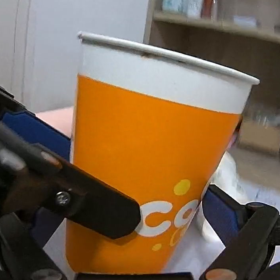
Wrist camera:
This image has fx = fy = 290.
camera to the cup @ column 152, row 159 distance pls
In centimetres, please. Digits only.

11.2

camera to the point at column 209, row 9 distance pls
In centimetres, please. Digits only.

69.9

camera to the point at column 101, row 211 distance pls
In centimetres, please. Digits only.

10.4

